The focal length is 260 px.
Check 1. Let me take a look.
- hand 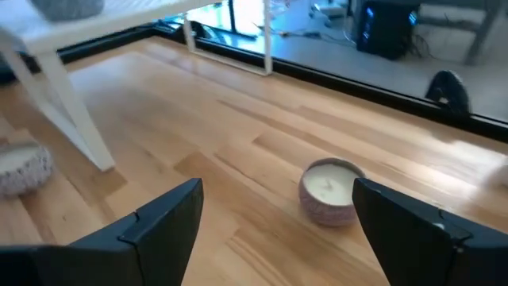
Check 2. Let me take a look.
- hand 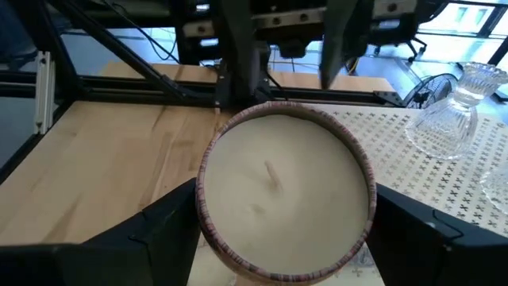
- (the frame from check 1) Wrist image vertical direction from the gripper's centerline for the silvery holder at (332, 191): down
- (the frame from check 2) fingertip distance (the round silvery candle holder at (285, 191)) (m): 0.027
